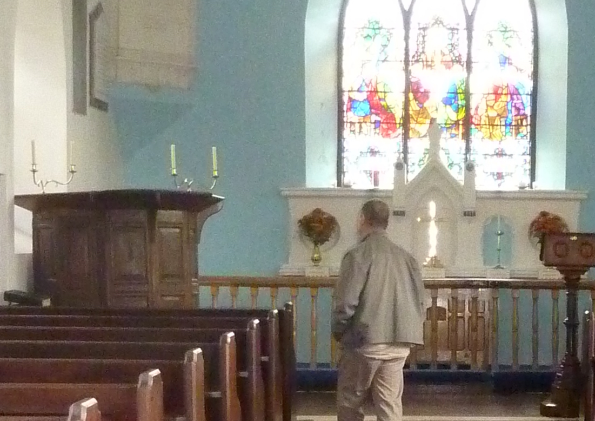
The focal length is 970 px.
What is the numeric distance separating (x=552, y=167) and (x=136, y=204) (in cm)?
467

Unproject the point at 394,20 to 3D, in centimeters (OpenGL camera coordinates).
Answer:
(96, 186, -957)

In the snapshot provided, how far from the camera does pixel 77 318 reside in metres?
5.00

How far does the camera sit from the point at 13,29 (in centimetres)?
662

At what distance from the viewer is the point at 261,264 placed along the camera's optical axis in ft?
30.0

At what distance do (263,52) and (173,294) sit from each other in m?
3.75

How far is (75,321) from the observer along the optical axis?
16.2ft

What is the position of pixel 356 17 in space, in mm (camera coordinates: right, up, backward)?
(592, 1883, -9588)

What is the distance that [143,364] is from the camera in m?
3.48

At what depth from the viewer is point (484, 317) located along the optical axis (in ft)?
25.8

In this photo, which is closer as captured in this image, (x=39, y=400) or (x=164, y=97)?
(x=39, y=400)

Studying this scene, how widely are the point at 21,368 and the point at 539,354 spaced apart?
5.61 metres

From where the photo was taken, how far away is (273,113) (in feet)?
30.0

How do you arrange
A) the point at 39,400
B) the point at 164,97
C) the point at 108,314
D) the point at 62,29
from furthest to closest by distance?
the point at 164,97 > the point at 62,29 > the point at 108,314 > the point at 39,400

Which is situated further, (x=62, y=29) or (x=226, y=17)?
(x=226, y=17)

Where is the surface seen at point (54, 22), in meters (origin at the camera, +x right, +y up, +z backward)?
(-1.74, 1.37, -7.60)

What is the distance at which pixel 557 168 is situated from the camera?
8993 millimetres

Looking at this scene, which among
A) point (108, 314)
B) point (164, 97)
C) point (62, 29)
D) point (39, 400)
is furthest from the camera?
point (164, 97)

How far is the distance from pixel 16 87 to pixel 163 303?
8.10 ft

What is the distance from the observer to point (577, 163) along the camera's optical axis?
28.8ft

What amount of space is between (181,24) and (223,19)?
392 millimetres

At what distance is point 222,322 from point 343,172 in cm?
503

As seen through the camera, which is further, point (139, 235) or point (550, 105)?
point (550, 105)
